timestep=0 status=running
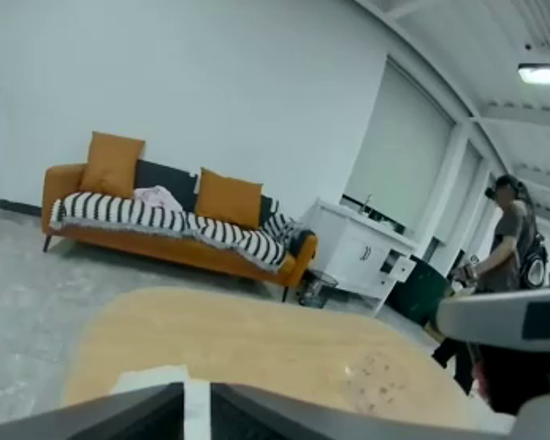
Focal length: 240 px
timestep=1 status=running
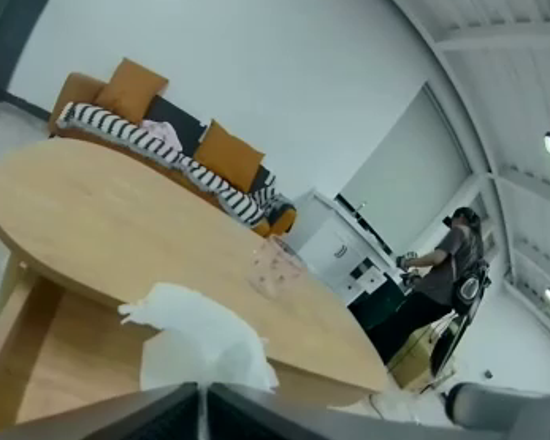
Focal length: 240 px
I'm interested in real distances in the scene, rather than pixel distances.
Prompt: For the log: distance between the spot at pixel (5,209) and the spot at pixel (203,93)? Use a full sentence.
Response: The estimated distance from the spot at pixel (203,93) to the spot at pixel (5,209) is 6.5 ft.

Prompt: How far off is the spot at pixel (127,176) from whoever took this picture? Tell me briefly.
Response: The depth of the spot at pixel (127,176) is 1.4 ft.

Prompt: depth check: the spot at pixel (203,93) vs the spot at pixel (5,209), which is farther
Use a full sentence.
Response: Measured from the camera, the farther of the spot at pixel (203,93) and the spot at pixel (5,209) is the spot at pixel (203,93).

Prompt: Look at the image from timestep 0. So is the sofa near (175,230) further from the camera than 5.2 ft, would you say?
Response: no

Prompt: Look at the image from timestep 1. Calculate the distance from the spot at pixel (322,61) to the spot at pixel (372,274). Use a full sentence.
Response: The distance of the spot at pixel (322,61) from the spot at pixel (372,274) is about 6.4 ft.

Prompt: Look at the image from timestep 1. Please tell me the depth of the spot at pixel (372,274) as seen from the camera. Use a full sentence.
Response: In camera coordinates, the spot at pixel (372,274) has a depth of 7.6 ft.

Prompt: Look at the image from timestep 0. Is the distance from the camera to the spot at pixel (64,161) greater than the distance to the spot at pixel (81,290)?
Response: yes

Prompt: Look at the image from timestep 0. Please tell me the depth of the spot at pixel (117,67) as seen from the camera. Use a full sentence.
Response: The camera is separated from the spot at pixel (117,67) by 4.6 ft.

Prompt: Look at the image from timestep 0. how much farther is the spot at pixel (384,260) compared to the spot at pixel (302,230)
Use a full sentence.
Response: Behind the spot at pixel (302,230), at a greater camera distance, sits the spot at pixel (384,260), by 1.8 ft.

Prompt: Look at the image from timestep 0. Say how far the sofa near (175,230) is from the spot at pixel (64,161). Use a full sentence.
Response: The vector from the sofa near (175,230) to the spot at pixel (64,161) has a length of 3.8 ft.

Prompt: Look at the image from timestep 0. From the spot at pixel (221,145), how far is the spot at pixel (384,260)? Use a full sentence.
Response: The spot at pixel (221,145) and the spot at pixel (384,260) are 5.7 ft apart.

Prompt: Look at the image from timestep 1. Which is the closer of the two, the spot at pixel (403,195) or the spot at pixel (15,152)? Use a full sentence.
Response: Of the spot at pixel (15,152) and the spot at pixel (403,195), the one nearer the lens is the spot at pixel (15,152).

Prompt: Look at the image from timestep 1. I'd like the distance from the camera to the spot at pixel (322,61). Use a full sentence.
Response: Along the camera's viewing axis, the spot at pixel (322,61) is 6.6 ft out.

